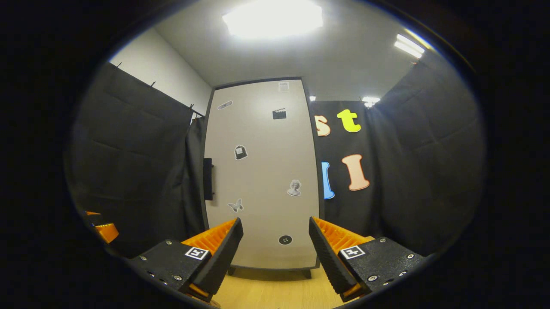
lens-to-cabinet door seen at [262, 172] distance (inches) = 15.6
less depth (point [321, 252] vs point [234, 177]) = point [321, 252]
point [176, 137] camera depth (inches) = 43.4
point [348, 174] camera range (inches) = 39.3
